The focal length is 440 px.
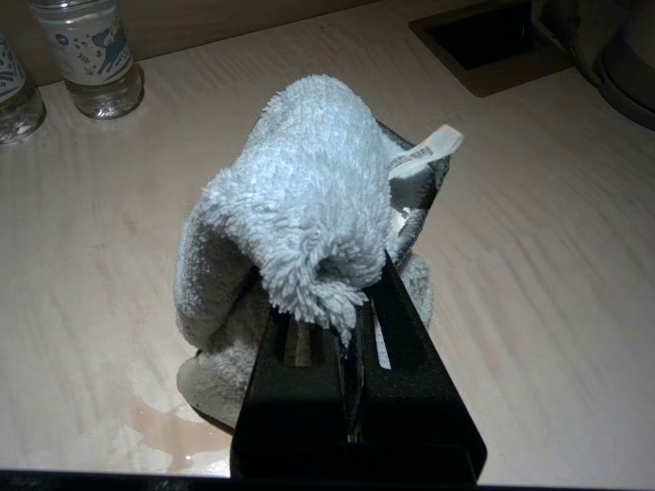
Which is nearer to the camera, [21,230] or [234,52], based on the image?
[21,230]

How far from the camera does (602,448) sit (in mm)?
304

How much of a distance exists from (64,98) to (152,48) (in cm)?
9.7

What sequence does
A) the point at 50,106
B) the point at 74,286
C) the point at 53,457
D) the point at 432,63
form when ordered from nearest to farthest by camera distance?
the point at 53,457
the point at 74,286
the point at 50,106
the point at 432,63

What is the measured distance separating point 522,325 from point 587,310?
0.188 ft

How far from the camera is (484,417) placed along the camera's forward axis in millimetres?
303

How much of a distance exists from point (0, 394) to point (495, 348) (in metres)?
0.34

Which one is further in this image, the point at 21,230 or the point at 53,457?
the point at 21,230

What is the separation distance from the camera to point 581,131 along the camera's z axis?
1.490 ft

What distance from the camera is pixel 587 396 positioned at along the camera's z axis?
0.32 metres

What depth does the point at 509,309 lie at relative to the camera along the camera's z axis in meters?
0.35

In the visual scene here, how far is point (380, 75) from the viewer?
465mm

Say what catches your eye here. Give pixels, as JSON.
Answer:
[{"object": "cloth", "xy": [299, 226]}]

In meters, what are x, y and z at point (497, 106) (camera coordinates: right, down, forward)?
(0.170, -0.140, 0.460)

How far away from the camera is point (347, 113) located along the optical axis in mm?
125

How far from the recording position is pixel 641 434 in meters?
0.31

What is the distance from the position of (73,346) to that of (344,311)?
269 millimetres

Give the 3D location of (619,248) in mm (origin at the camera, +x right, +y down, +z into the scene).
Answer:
(243, 3, 387)
